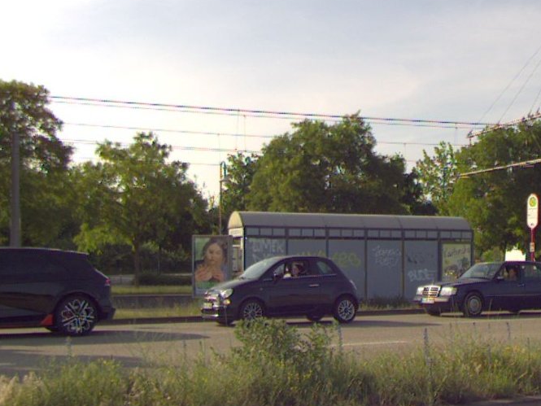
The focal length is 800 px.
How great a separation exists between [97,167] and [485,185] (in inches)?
808

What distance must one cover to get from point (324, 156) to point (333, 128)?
1.45 meters

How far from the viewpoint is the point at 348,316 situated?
58.9ft

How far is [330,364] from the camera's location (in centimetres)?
709

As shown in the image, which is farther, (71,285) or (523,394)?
(71,285)

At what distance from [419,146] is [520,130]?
2649 cm

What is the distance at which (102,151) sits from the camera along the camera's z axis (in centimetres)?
4279

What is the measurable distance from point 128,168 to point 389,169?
13.5 meters

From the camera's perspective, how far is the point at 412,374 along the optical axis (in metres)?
6.77

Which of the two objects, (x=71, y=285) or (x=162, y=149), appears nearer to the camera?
(x=71, y=285)

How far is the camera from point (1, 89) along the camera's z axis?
3682cm

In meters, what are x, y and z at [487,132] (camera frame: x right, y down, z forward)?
(11.86, -3.70, 43.06)

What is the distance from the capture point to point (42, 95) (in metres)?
38.4

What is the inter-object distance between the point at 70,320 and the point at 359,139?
2878 cm

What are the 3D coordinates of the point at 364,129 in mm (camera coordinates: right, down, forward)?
(4957, -3671, 41731)

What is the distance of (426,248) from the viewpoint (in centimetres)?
2688

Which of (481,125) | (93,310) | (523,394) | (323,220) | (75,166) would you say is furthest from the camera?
(75,166)

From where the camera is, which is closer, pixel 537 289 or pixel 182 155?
pixel 537 289

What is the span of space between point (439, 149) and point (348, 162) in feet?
104

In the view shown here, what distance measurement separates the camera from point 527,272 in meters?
20.9

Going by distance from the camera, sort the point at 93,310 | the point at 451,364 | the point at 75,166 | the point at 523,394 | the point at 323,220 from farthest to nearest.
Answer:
the point at 75,166 → the point at 323,220 → the point at 93,310 → the point at 451,364 → the point at 523,394

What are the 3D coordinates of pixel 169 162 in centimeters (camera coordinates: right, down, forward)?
(-480, -185, 3924)

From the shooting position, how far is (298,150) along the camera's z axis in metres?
40.9
